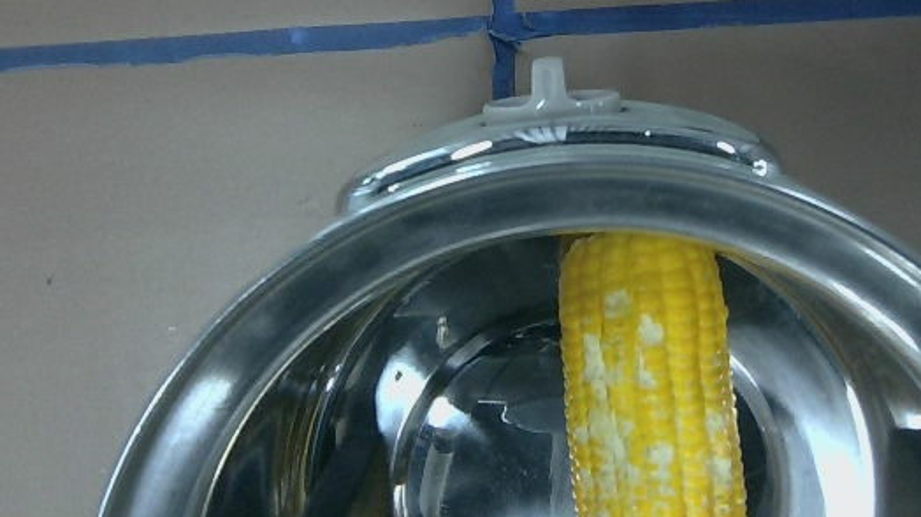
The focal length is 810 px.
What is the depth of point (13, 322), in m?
0.320
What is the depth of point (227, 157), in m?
0.315
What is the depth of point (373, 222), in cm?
18.0
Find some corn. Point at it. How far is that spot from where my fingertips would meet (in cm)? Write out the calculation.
Where the fingertips would meet: at (630, 450), depth ≈ 16.0 cm
Corn: at (642, 312), depth ≈ 21.5 cm
Forward = object depth - fingertip depth = 21.5 - 16.0 = 5.5 cm
Right of the fingertips ≈ 0.7 cm
Down from the fingertips ≈ -1.7 cm
Straight-line distance = sqrt(forward^2 + right^2 + down^2) = sqrt(5.5^2 + 0.7^2 + (-1.7)^2) = 5.8 cm
